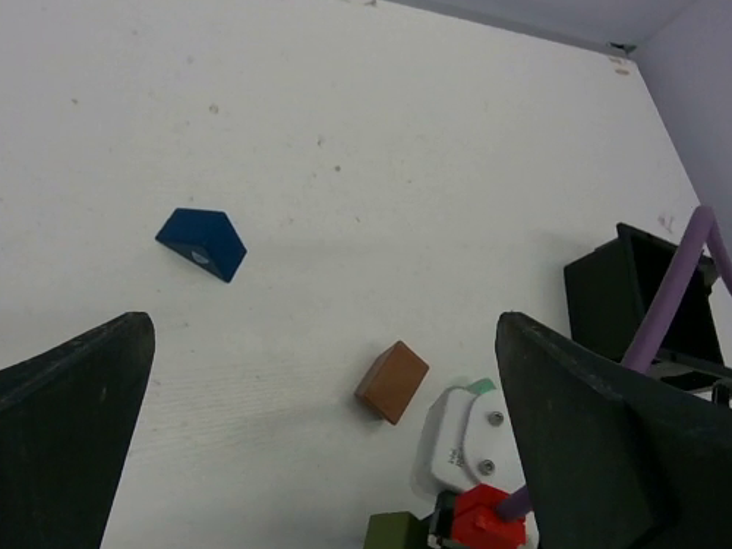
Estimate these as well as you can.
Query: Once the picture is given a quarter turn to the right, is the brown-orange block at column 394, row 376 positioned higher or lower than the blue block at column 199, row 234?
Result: lower
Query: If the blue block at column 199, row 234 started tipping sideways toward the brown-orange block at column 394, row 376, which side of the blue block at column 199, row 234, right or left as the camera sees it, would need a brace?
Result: right
